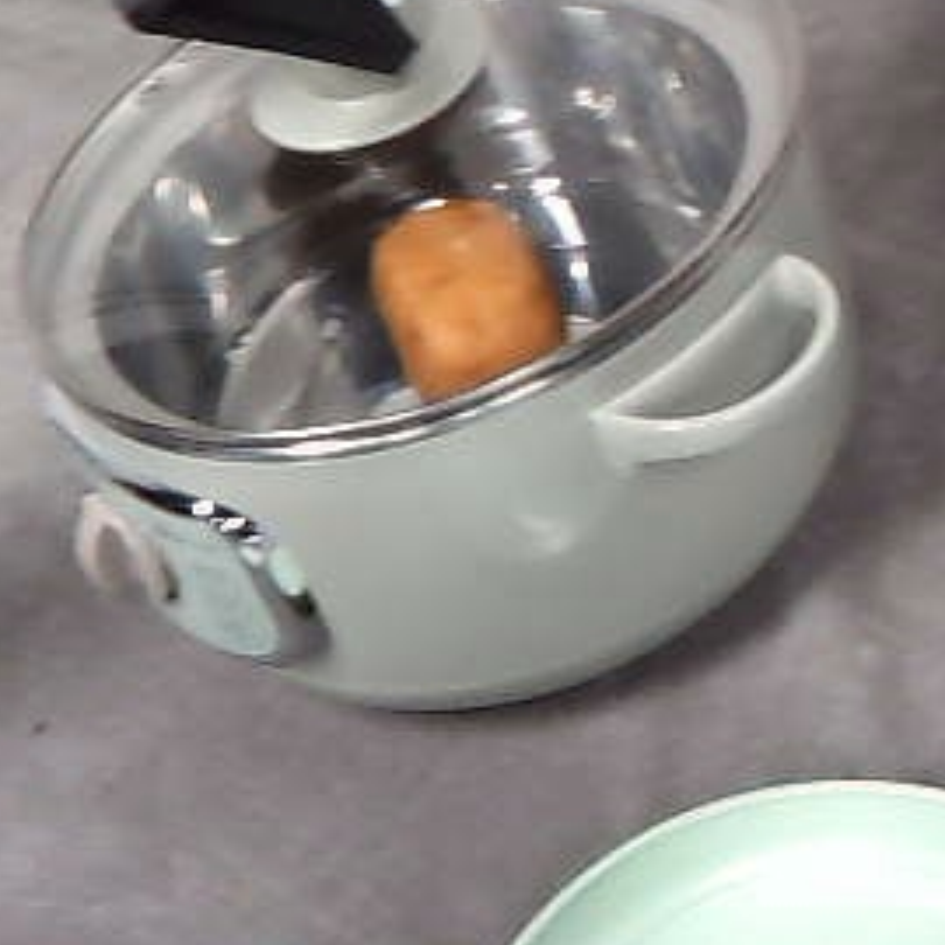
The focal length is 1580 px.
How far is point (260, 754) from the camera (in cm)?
51.3
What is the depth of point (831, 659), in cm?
47.6
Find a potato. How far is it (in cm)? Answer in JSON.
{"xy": [467, 299], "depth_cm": 48.4}
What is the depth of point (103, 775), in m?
0.526
